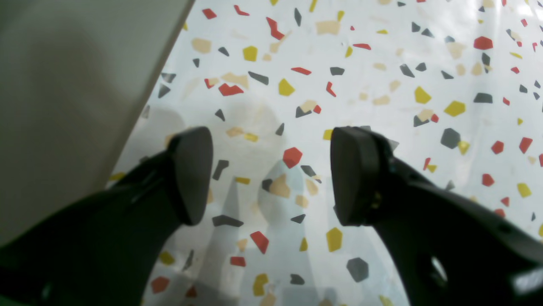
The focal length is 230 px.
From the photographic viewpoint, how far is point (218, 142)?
0.163 m

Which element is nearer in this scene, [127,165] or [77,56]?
[127,165]

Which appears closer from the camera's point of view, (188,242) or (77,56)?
(188,242)

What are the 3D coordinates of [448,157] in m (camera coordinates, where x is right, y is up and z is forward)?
(0.122, -0.002, 0.162)

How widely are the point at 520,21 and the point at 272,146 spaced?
223 millimetres

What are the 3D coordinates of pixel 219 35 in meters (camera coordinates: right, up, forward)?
(-0.042, 0.089, 0.172)

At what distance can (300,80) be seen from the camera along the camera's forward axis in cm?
17.3

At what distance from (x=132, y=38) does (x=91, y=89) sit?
0.050m

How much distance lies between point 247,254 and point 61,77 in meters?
0.194

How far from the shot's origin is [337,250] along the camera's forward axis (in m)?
0.153

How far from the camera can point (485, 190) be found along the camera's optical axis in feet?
0.518

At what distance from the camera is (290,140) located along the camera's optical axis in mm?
165

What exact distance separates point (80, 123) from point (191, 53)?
0.321 ft

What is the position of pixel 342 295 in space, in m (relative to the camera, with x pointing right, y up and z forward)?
(0.043, -0.090, 0.148)

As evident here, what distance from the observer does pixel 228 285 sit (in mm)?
147

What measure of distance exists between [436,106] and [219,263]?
0.619ft

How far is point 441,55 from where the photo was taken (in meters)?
0.176

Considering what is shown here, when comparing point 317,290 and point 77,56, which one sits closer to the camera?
point 317,290

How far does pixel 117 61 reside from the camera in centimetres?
17.6

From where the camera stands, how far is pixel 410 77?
0.173 m

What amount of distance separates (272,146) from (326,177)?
0.144 feet
